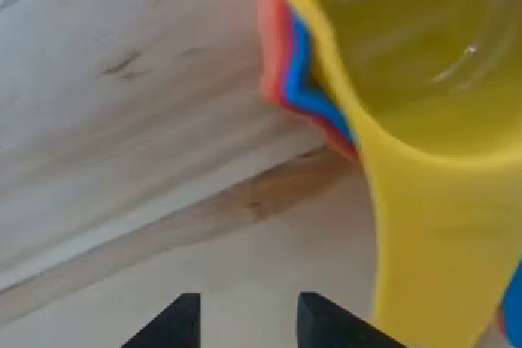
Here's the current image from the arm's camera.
What's the depth to the yellow cup near (446,96), in inches? Tell me briefly.
Answer: Roughly 5.6 inches from the viewpoint.
How much do I need to move up or down, in my own frame, to center the gripper on the yellow cup near (446,96), in inches? Answer in a sentence.
Answer: That's 1.8 inches up, gripper frame.
How far must the arm move sideways so the gripper is aligned with the yellow cup near (446,96), in inches? Tell me briefly.
Answer: Close to 2.3 inches right.
